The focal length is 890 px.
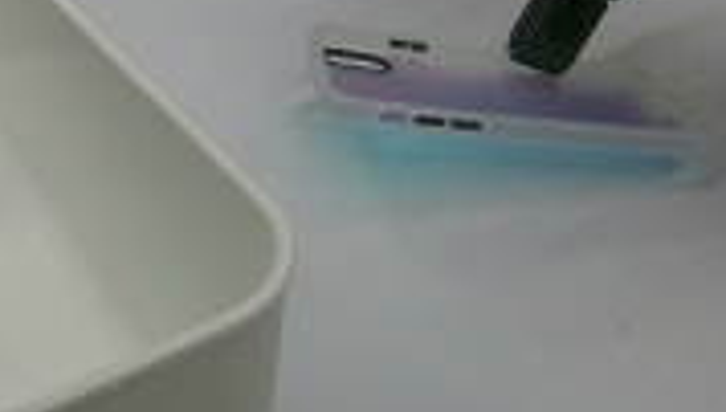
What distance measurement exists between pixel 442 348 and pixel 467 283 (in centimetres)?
3.0

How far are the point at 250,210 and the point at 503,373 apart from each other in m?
0.125

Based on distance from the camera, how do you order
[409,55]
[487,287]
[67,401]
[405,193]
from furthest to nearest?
[409,55]
[405,193]
[487,287]
[67,401]

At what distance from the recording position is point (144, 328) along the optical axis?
0.244 metres

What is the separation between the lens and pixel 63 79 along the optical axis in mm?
238

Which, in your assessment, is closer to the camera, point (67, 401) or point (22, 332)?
point (67, 401)

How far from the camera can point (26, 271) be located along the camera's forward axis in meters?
0.278

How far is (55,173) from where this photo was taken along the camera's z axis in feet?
0.897

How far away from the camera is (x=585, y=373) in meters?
0.266

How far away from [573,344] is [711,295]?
5.7cm

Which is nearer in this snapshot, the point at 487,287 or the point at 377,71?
the point at 487,287

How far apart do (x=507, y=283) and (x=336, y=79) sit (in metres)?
0.095

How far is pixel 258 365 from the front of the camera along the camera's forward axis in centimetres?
15.1

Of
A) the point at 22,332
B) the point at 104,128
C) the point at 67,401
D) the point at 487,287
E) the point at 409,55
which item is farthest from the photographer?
the point at 409,55

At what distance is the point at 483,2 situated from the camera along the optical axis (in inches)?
18.06

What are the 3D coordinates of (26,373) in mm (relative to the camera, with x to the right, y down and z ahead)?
(-95, 47, 249)

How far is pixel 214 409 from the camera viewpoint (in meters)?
0.149

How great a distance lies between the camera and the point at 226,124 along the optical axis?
0.350m

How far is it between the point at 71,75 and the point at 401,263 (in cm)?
12.4

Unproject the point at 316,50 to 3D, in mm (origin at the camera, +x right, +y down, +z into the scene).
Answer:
(-18, -60, 339)

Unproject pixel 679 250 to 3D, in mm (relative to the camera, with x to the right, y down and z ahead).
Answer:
(109, 15, 313)

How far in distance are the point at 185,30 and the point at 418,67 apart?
0.126 metres
